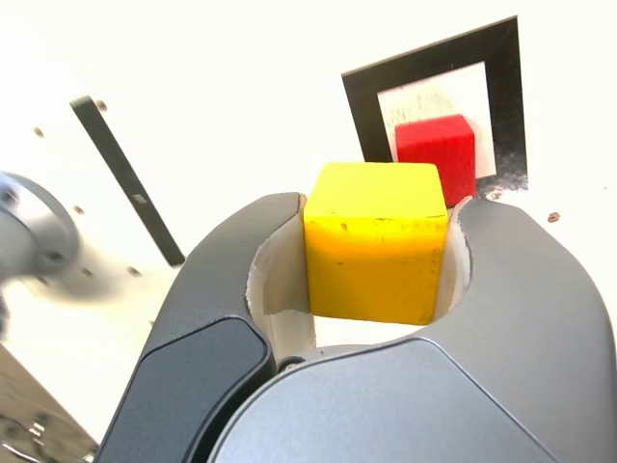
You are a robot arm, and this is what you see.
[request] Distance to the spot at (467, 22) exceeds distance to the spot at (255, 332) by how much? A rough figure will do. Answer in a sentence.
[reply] Measured from the camera, the spot at (467, 22) sits behind the spot at (255, 332) by 13cm.
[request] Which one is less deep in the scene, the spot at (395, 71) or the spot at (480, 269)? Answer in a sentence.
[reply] Of the spot at (395, 71) and the spot at (480, 269), nearest the camera position is the spot at (480, 269).
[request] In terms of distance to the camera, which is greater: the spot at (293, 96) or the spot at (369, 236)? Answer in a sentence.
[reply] As for the spot at (293, 96) and the spot at (369, 236), the farther away is the spot at (293, 96).
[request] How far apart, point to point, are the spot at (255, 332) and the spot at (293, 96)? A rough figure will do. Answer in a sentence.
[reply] distance from the spot at (255, 332) to the spot at (293, 96) is roughly 20cm
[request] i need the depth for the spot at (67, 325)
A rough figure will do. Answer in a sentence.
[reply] The spot at (67, 325) has a depth from the camera of 40cm.
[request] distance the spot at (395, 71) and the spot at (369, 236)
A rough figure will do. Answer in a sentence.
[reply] The distance of the spot at (395, 71) from the spot at (369, 236) is about 16cm.
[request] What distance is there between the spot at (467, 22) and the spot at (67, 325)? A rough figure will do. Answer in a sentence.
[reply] A string stretched from the spot at (467, 22) to the spot at (67, 325) would measure 45cm.
